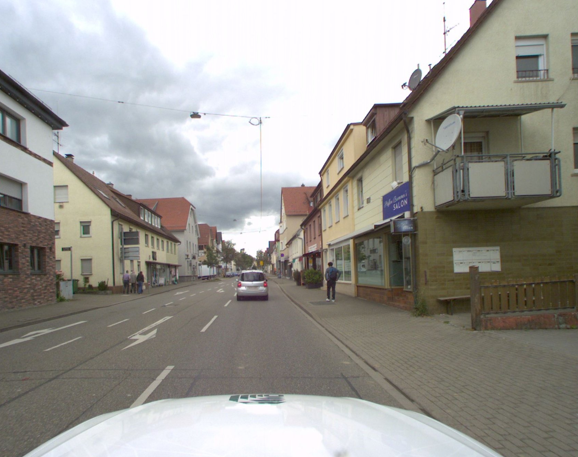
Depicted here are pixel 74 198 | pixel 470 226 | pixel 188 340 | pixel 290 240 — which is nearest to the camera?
pixel 188 340

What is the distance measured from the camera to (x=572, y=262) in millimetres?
10446

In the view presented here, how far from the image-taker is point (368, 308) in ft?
37.5

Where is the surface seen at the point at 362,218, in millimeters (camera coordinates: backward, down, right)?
(-15298, -381, 3097)

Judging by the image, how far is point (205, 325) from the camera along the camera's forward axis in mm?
8945

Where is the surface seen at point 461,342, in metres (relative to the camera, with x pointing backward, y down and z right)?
(-6.54, 2.15, 3.22)

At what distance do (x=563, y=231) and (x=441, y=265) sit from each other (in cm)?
359

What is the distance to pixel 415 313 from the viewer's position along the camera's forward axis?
32.5ft

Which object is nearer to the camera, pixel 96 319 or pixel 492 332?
pixel 492 332

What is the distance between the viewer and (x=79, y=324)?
9515mm

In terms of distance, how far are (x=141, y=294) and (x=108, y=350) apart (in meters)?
18.9

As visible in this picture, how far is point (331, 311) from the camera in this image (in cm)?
1140

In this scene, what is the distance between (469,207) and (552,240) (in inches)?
102

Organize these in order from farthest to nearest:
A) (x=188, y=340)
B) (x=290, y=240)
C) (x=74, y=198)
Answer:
1. (x=290, y=240)
2. (x=74, y=198)
3. (x=188, y=340)

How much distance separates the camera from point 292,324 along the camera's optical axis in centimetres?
927

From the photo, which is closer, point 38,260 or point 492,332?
point 492,332

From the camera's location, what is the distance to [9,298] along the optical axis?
1226 cm

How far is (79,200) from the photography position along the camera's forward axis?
2326 cm

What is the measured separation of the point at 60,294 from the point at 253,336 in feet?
47.0

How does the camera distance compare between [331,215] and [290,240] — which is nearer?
[331,215]

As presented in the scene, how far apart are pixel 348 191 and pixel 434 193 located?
22.8 ft

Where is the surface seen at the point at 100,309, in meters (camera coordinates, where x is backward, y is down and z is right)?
(-14.66, 3.76, -9.01)

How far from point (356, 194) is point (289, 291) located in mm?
9574
